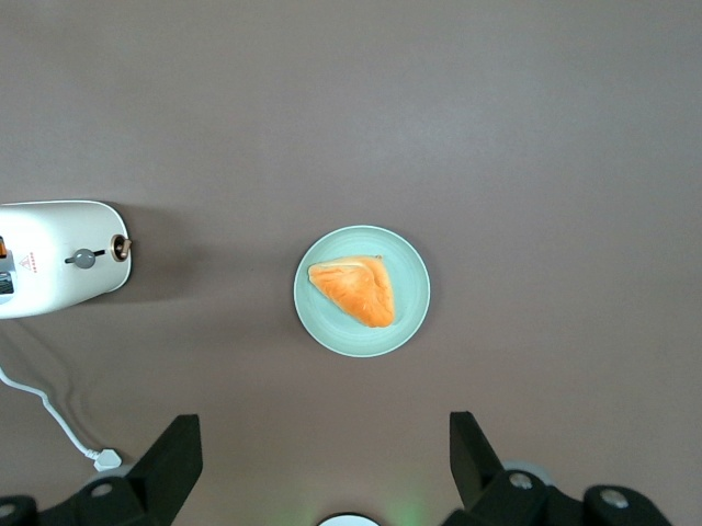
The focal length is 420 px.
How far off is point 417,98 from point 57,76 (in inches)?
19.78

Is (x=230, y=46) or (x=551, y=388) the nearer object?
(x=230, y=46)

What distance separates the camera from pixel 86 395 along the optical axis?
0.673m

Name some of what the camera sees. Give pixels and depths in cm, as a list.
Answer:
- plate (412, 292): 62.8 cm
- toaster (56, 258): 47.6 cm

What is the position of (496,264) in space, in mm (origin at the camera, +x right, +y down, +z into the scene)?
(209, 1, 628)

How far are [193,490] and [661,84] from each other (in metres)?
0.946

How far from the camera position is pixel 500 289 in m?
0.635

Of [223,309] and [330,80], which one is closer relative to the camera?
[330,80]

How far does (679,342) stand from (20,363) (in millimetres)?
1035

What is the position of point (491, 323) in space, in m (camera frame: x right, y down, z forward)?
(0.208, 0.092, 0.645)

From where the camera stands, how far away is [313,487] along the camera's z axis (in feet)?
2.291

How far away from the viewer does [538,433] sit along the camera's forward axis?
678 millimetres

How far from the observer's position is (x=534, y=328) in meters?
0.646

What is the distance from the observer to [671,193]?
607mm

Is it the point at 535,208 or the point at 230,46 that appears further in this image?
the point at 535,208

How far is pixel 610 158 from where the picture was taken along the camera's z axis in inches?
23.55

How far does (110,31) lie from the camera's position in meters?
0.573

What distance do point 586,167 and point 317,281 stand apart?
16.45 inches
